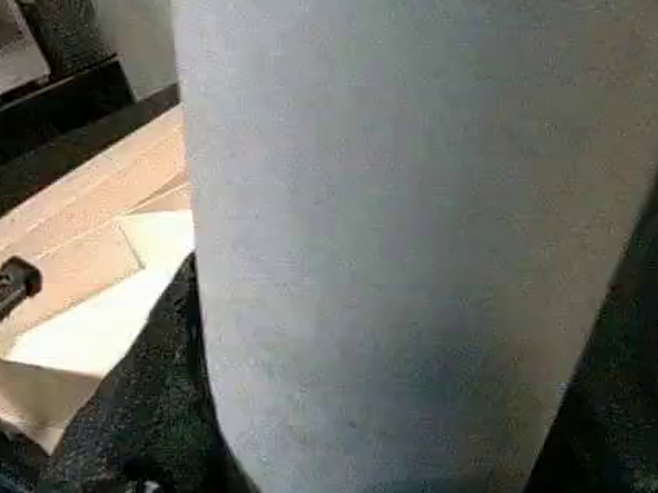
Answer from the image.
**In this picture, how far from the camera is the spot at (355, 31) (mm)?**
40 mm

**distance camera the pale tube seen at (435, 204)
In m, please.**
0.045 m

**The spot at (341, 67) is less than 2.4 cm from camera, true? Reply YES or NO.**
NO

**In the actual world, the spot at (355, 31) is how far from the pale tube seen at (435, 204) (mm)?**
14 mm

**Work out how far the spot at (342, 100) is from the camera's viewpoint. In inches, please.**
1.7 in

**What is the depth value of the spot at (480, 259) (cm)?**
4.8 cm

